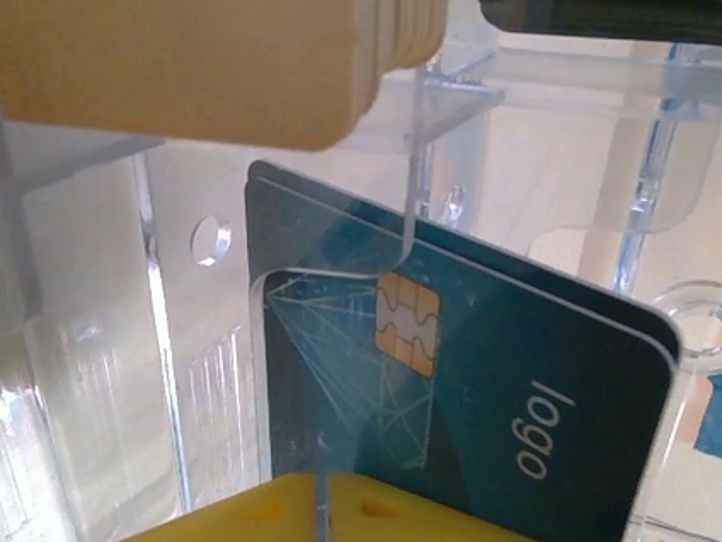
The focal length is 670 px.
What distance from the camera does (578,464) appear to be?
0.221ft

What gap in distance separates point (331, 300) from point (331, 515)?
25 millimetres

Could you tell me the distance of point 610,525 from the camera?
2.62 inches

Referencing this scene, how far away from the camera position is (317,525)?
0.08 meters

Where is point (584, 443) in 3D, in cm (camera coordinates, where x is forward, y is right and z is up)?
(6.6, 2.1, -1.7)

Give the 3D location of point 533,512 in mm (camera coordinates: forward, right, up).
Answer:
(72, 18, -25)

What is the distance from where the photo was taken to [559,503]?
0.07 meters

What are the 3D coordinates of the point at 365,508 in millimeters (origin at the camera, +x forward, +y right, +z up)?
(80, 0, -28)

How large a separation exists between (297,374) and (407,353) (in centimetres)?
1.8

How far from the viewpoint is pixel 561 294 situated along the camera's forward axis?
0.06 m

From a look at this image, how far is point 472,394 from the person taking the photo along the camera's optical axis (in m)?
0.07

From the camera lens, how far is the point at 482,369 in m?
0.07

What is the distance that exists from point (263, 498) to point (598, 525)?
3.8cm

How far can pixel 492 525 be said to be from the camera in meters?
0.07

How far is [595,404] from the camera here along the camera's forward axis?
0.212 ft

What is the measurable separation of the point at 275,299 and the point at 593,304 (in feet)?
0.13
